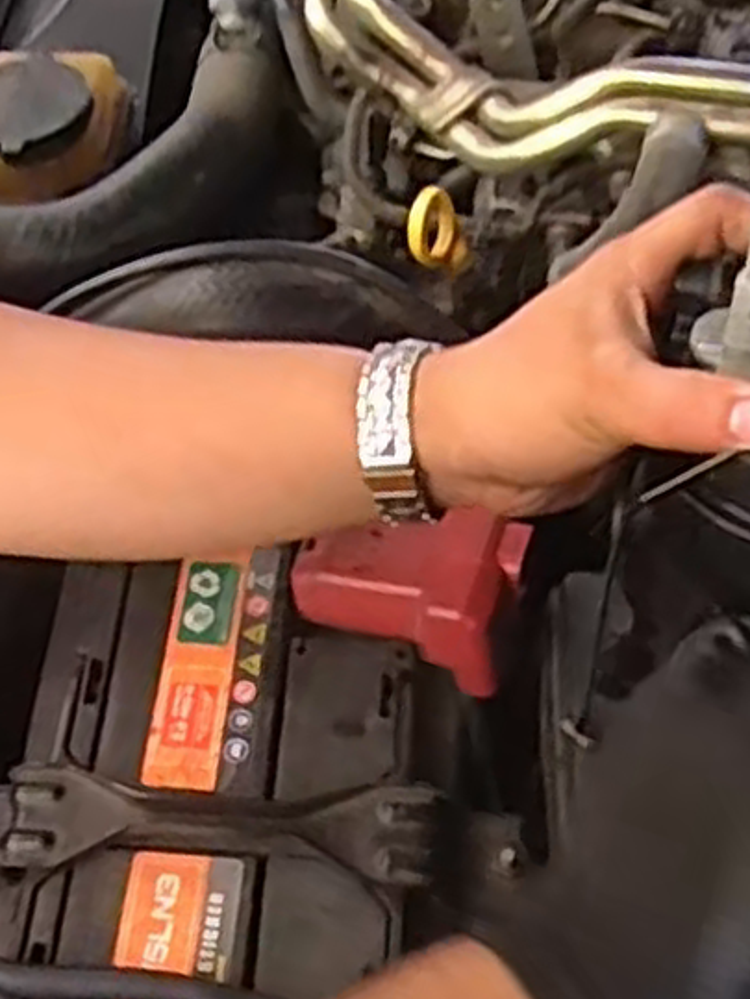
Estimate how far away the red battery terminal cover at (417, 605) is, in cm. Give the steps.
Edges: (290, 579), (521, 579)
True span ≈ 9.3 cm
Span in pixels = 521 − 290 = 231 px
Focal length ≈ 1250 px
Depth = focal length × true span ÷ span in pixels = 1250 × 9.3 ÷ 231 = 50.3 cm
